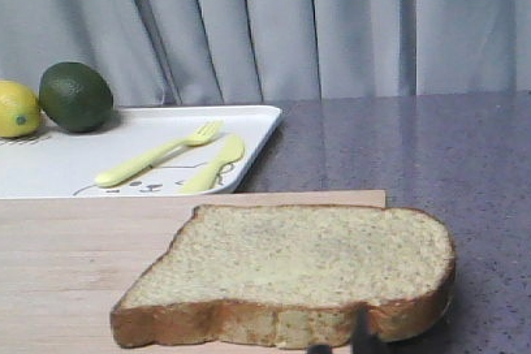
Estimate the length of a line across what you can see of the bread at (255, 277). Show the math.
Physical size ≈ 14.1 cm
Opposite edges: (139, 277), (453, 277)
Size in pixels = 453 - 139 = 314 px
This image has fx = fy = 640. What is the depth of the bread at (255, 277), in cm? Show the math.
Distance from the camera = focal length * physical size / size in pixels = 640 * 14.1 / 314 = 28.7 cm
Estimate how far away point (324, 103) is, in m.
0.748
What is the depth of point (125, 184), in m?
0.507
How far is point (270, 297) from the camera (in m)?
0.267
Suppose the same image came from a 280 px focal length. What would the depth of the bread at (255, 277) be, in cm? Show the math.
Distance from the camera = focal length * physical size / size in pixels = 280 * 14.1 / 314 = 12.6 cm
